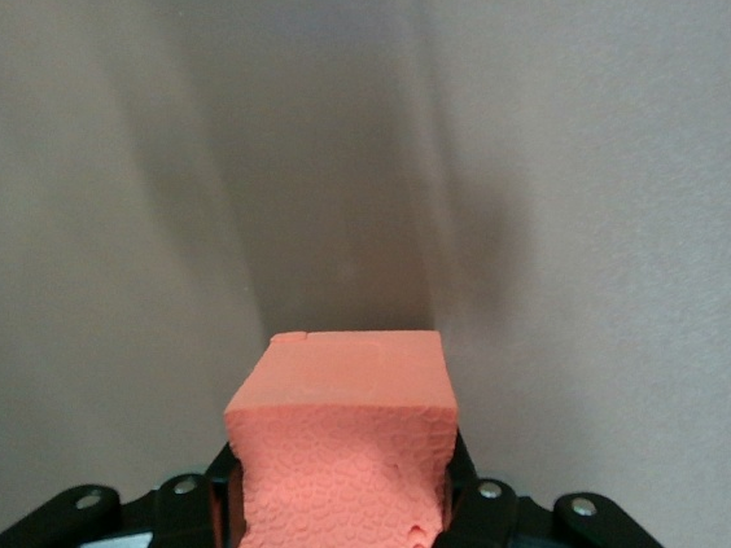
Operator: Distance from the orange block @ column 342, row 459 to the spot at column 604, row 380?
Robot: About 10.0 cm
Operator: Depth reading at the spot at column 604, row 380?
Robot: About 17.2 cm
Operator: Estimate the real-world distance between the spot at column 493, row 100 and the spot at column 591, row 483.
Robot: About 14.4 cm
Operator: Estimate the true distance between the spot at column 254, row 95 and the spot at column 577, row 119.
Robot: About 11.0 cm
Operator: Between the spot at column 126, row 477 and the spot at column 495, row 259, what's the distance?
Robot: About 22.3 cm
Operator: What depth does the camera see the orange block @ column 342, row 459 at?
Robot: About 12.7 cm
Operator: From the camera, how far is the spot at column 591, row 483?
Robot: About 18.6 cm
